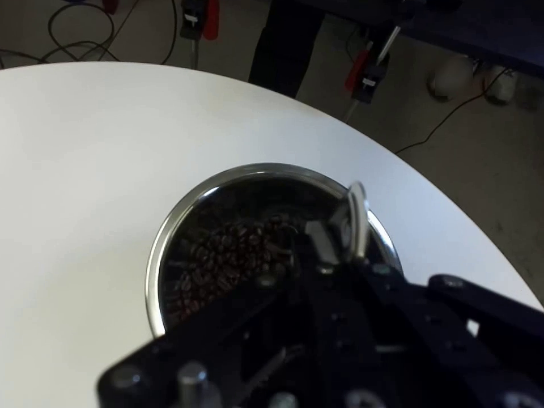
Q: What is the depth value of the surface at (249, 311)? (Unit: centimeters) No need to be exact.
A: 11 cm.
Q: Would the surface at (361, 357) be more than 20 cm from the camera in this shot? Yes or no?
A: No
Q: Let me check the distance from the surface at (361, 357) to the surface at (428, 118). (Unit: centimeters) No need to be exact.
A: That's roughly 151 cm.
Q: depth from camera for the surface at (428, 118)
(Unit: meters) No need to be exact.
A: Maybe 1.47 m.
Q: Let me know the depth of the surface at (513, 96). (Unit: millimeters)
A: The depth is 1578 mm.
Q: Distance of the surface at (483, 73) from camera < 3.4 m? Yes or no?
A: Yes
